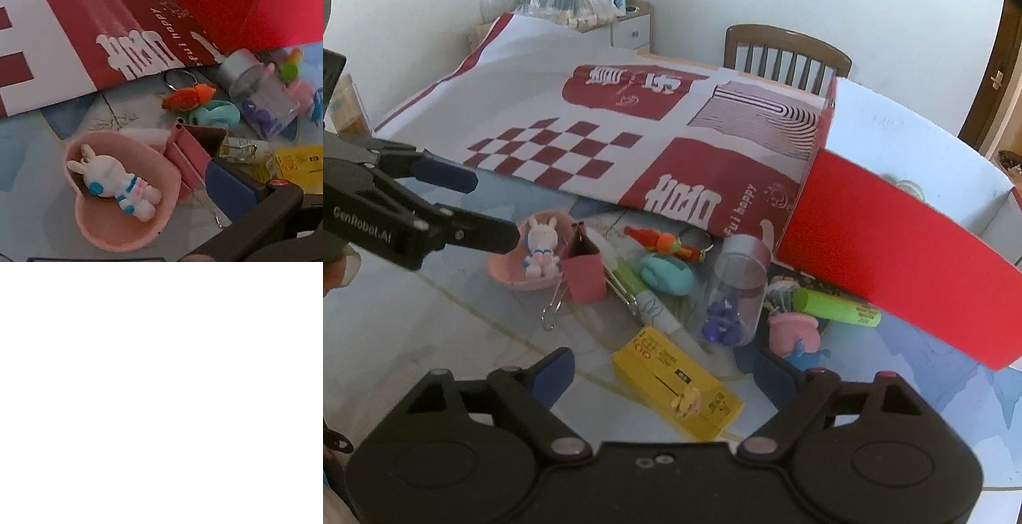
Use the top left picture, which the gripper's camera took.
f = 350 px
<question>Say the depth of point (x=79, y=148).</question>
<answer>About 20.9 centimetres.</answer>
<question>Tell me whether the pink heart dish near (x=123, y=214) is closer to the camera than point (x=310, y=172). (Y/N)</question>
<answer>Y.</answer>
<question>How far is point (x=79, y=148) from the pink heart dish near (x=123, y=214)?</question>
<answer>Straight line: 4.8 centimetres.</answer>
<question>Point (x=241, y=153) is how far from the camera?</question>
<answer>Looks like 24.7 centimetres.</answer>
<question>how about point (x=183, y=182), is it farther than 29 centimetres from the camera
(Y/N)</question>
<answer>N.</answer>
